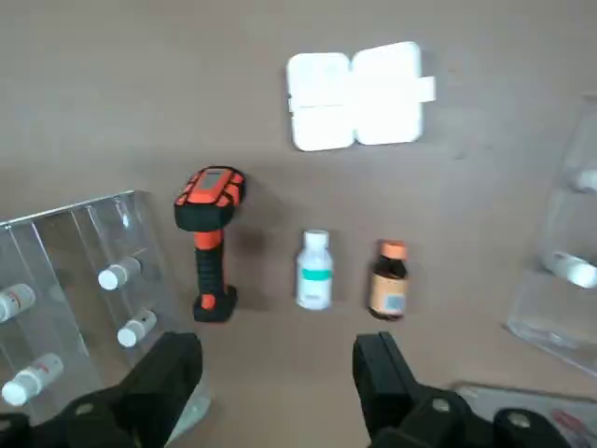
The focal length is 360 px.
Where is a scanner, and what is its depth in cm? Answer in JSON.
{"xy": [210, 265], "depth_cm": 43.9}
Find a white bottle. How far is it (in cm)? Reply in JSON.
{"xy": [315, 281], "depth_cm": 46.2}
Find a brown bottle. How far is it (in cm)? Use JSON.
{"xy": [388, 288], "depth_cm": 45.6}
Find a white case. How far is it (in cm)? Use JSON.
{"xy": [355, 100], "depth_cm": 43.3}
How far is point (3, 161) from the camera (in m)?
0.510
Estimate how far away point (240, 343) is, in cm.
53.9
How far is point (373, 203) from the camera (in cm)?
47.4
